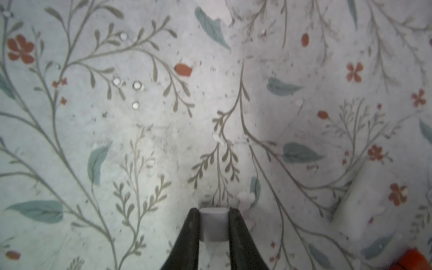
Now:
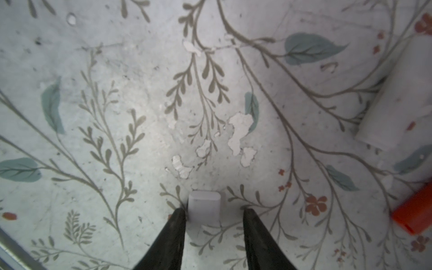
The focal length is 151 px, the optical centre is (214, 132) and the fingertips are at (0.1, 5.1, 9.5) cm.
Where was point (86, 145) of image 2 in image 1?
[114, 198]
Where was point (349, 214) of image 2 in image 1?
out of view
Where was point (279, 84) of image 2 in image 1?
[277, 174]
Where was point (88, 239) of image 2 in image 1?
out of view
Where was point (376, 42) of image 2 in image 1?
[344, 157]
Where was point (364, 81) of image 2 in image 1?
[336, 182]
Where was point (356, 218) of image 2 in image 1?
out of view
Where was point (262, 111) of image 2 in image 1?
[263, 192]
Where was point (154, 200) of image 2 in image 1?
[159, 256]
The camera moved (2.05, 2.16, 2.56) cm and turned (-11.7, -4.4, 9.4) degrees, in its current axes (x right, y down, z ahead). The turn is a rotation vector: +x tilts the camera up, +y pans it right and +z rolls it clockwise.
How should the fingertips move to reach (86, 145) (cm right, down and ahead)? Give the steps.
In image 1: (114, 198)
Lens distortion: small
With the camera's turn undone = (114, 198) rotated by (11.7, 4.4, -9.4) degrees = (144, 175)
Shift in x = 144 - 86 = 58 px
Pixels from centre = 144 - 214 = -70 px
Depth = (focal length * move right - pixels from centre * move ahead) / shift = (151 * 2.05 - (-70) * 2.56) / 58 = (309.55 - (-179.2)) / 58 = 488.75 / 58 = 8.4 cm
Right of the camera = (x - centre x) * depth / focal length = (86 - 214) * 8.4 / 151 = -7.1 cm
Down from the camera = (y - centre y) * depth / focal length = (145 - 132) * 8.4 / 151 = 0.7 cm
Offset = (right, down, depth) - fingertips = (-7.1, 0.7, 8.4) - (0.1, 5.1, 9.5) = (-7.2, -4.4, -1.1) cm
Between the fingers? no
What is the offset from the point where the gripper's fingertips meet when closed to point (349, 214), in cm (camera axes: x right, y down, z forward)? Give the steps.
In image 1: out of view, so can't triangulate
Depth ~ 10.1 cm
Right of the camera ~ 9.1 cm
Down from the camera ~ 5.2 cm
Offset = (right, down, depth) - fingertips = (9.1, 5.2, 10.1) - (0.1, 5.1, 9.5) = (9.0, 0.1, 0.6) cm
Between the fingers? no
